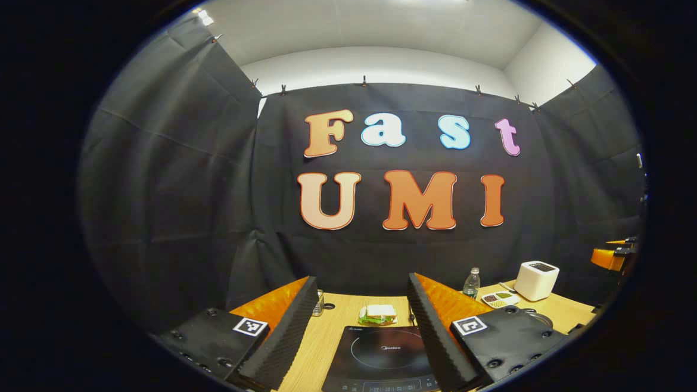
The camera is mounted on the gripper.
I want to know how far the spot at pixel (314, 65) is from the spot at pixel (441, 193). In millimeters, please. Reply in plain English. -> The vector from the spot at pixel (314, 65) to the spot at pixel (441, 193) has a length of 1335 mm.
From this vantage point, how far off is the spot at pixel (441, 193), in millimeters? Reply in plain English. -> From the viewpoint of this photo, the spot at pixel (441, 193) is 832 mm away.
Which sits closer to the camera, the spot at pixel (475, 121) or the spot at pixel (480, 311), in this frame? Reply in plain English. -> Of the two, the spot at pixel (475, 121) and the spot at pixel (480, 311), the one nearest the camera is the spot at pixel (480, 311).
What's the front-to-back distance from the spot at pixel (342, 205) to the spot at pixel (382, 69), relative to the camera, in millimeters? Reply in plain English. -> The difference in camera distance, the spot at pixel (382, 69) minus the spot at pixel (342, 205), is 141 mm.
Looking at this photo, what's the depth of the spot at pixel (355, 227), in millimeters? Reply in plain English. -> In this image, the depth of the spot at pixel (355, 227) is roughly 875 mm.
